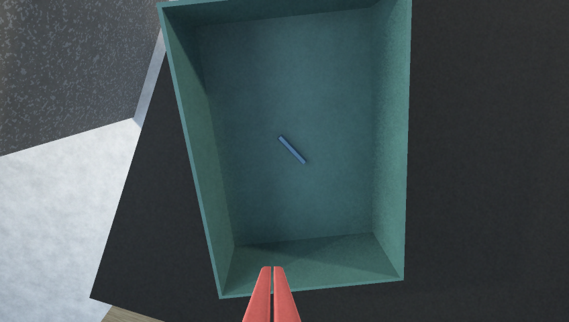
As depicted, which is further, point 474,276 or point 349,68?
point 474,276

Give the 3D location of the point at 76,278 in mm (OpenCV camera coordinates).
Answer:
(-1008, 570, 1348)

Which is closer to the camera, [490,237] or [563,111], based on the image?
[563,111]

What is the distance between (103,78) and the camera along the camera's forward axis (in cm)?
82.0

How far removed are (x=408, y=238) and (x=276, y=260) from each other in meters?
0.180

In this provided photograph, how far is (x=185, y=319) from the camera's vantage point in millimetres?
401

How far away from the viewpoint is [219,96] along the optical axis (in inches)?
12.09

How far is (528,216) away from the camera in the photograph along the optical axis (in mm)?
364

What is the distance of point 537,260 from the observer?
38.5cm

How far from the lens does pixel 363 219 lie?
357mm

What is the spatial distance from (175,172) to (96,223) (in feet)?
3.956

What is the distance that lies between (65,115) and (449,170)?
87.4 centimetres

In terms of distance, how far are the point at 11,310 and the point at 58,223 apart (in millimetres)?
593

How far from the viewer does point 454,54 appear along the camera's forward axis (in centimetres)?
30.3

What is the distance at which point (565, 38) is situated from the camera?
11.84 inches

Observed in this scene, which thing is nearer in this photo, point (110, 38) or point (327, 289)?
point (327, 289)

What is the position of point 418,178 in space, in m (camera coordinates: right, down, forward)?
(0.166, 0.021, 0.345)
